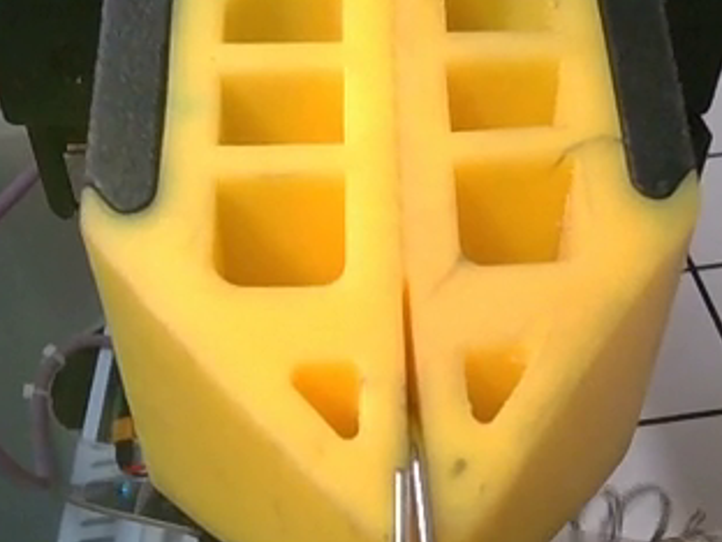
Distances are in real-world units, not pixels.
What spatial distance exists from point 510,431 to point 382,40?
3.7 cm

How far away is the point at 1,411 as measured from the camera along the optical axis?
1.593ft

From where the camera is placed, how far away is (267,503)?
2.85 inches

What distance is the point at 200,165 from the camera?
76mm

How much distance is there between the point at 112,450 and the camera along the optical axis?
45.6cm

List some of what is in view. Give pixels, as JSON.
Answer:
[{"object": "keyring", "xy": [424, 540]}]

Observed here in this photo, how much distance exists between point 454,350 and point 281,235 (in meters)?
0.019

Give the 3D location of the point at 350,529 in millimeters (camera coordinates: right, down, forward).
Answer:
(-1, 18, 64)

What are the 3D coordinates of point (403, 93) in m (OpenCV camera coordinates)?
(0.004, -0.015, 0.079)

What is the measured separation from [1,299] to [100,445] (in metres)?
0.142

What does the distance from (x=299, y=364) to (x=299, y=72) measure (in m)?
0.027

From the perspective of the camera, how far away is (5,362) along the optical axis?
1.678 ft

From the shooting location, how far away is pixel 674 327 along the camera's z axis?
1.534 ft

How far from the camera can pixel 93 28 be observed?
4.73 inches

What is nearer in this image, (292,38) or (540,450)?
(540,450)

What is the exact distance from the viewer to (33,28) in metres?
0.119
